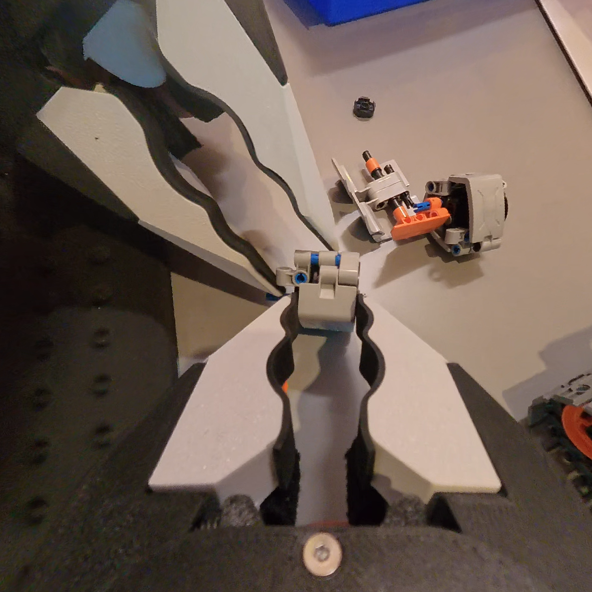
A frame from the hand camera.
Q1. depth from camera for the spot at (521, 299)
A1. 7.3 in.

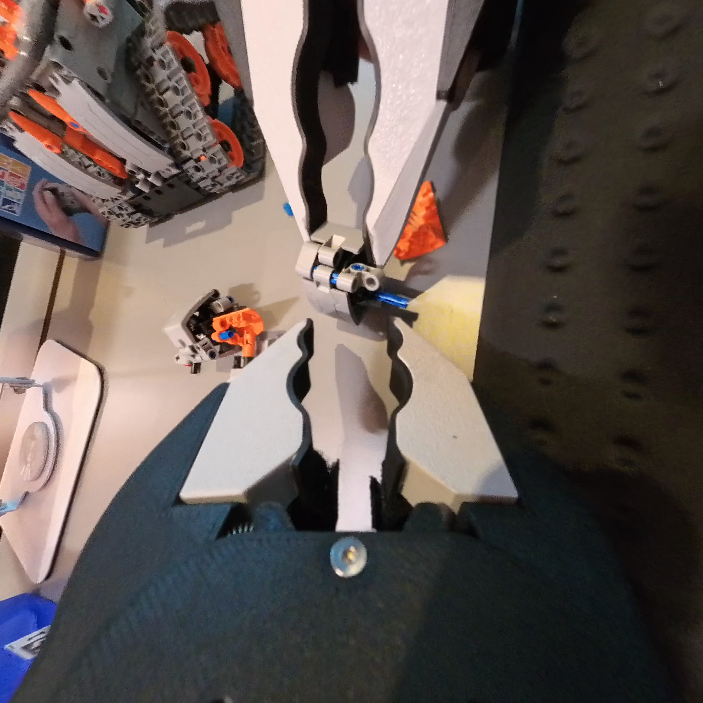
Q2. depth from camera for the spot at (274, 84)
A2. 4.2 in.

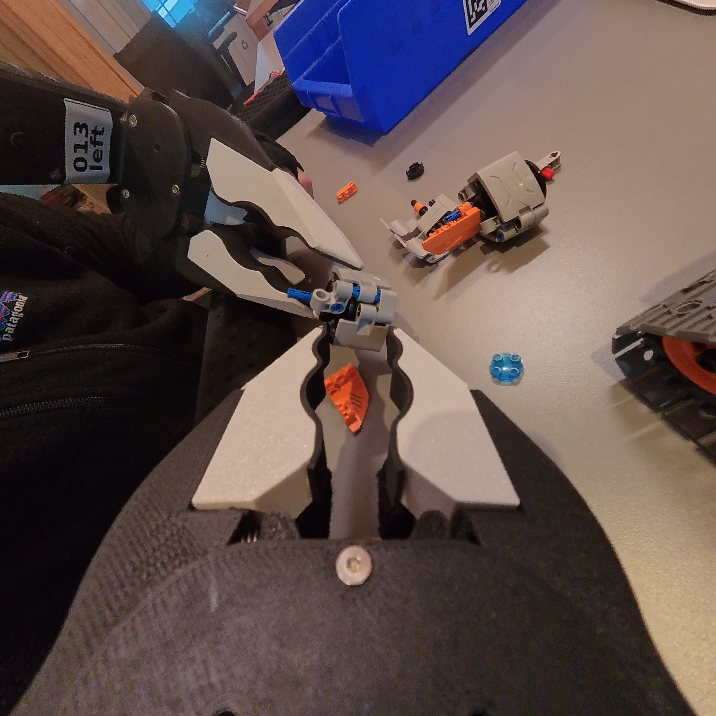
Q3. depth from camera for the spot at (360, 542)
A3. 2.1 in.

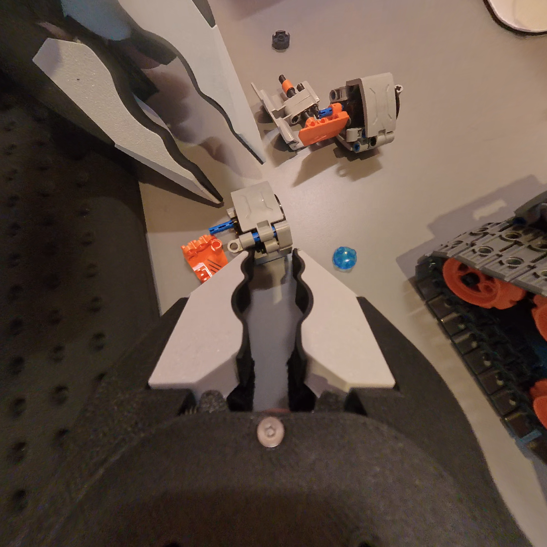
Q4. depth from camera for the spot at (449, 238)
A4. 6.3 in.

